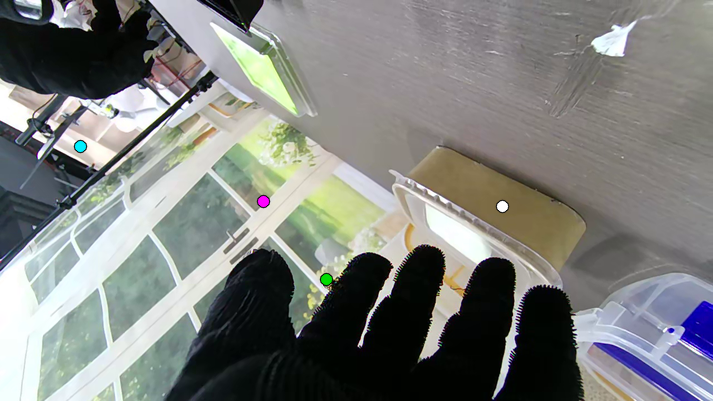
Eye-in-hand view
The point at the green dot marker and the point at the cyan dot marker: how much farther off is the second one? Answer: 2.421 metres
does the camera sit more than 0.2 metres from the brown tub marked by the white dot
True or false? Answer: True
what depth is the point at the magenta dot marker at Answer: 0.668 metres
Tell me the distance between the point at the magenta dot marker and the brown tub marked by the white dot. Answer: 0.524 metres
